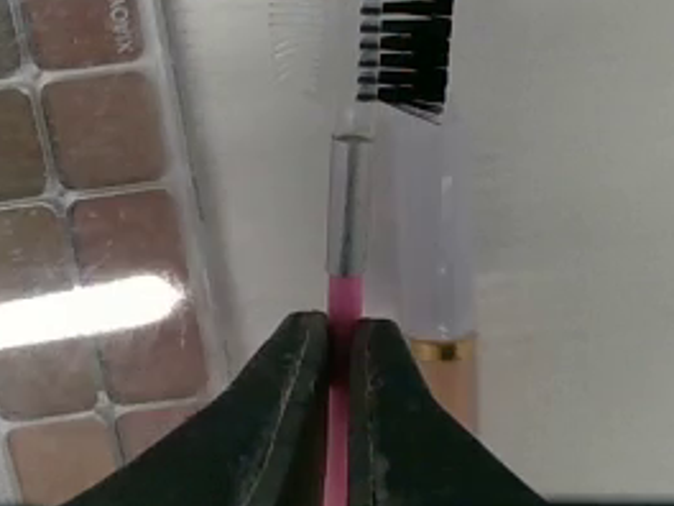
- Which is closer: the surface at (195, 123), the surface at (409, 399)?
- The surface at (409, 399)
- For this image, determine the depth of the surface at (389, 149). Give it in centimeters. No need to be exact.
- 17 cm
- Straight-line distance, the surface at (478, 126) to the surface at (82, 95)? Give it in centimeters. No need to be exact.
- 7 cm
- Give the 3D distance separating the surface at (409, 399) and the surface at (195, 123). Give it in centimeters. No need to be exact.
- 9 cm
